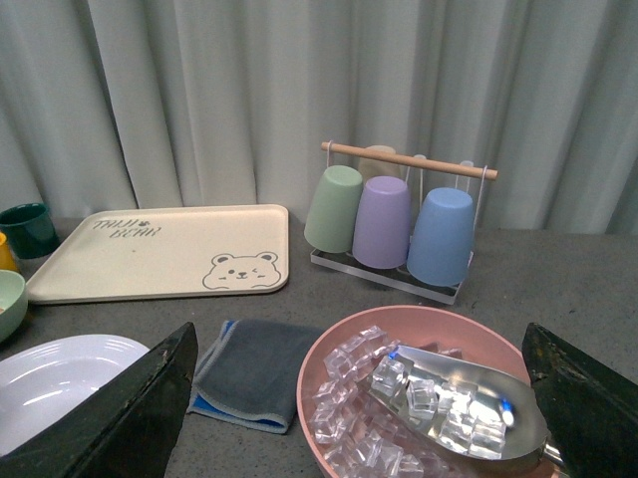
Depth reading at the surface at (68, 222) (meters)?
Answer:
0.775 m
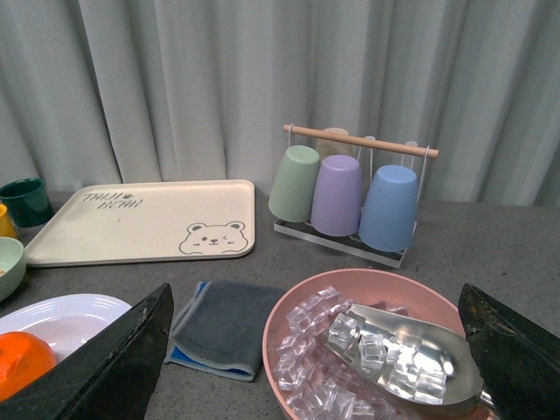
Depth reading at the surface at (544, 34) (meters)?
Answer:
0.596 m
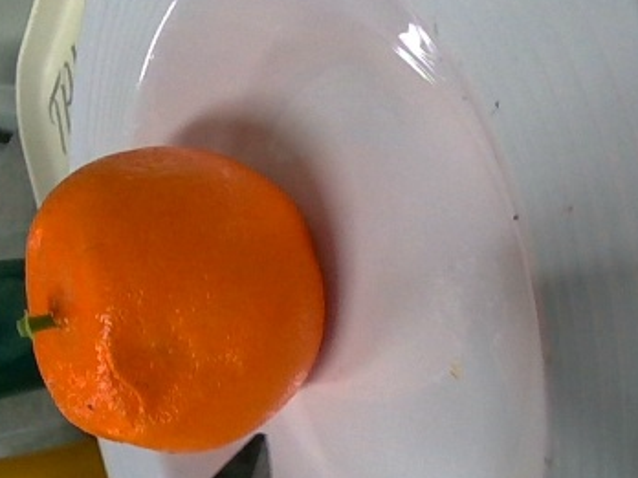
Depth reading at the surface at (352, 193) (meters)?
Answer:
0.167 m
